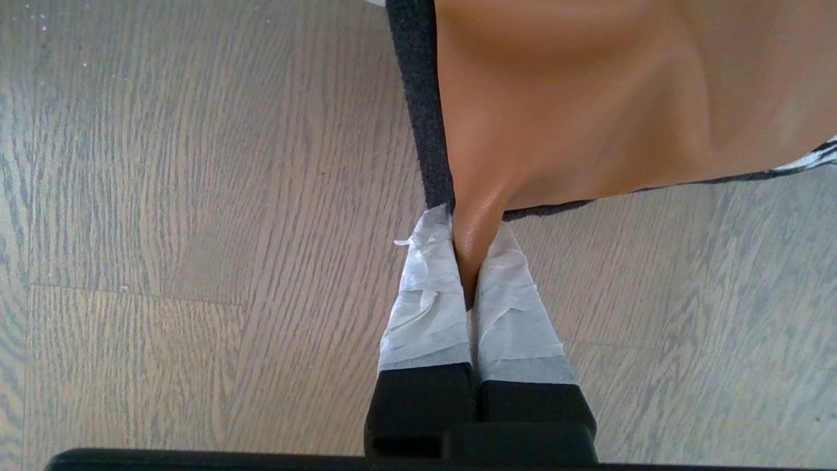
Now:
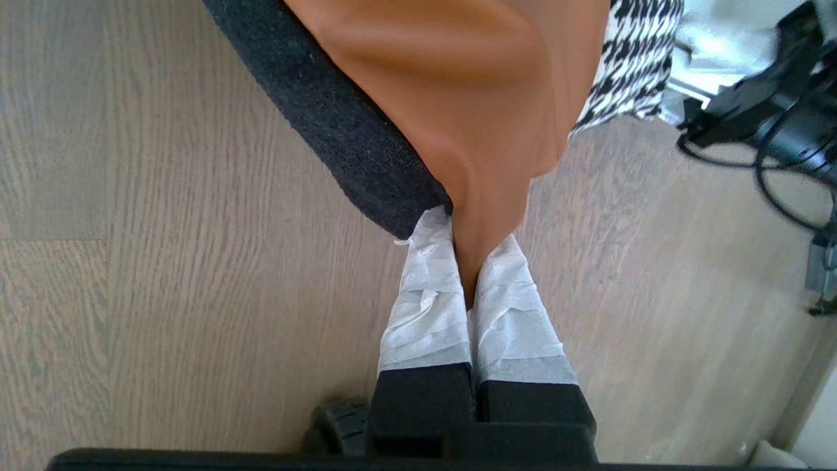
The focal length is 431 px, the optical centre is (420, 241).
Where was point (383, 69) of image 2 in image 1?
moved
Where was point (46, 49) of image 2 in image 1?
[227, 97]
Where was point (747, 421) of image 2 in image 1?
out of view
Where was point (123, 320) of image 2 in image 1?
[248, 396]
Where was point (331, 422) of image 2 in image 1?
out of view
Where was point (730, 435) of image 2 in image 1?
out of view
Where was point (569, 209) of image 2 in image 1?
[795, 321]
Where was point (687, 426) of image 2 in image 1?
out of view
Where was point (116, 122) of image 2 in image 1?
[280, 177]
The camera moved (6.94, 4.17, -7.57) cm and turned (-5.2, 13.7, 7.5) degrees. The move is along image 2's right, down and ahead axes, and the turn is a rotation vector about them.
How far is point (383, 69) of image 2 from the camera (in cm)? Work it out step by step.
In image 1: it moved, so can't triangulate
Estimated depth: about 11.3 cm
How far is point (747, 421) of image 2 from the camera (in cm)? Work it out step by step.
In image 1: out of view, so can't triangulate
Estimated depth: about 129.2 cm
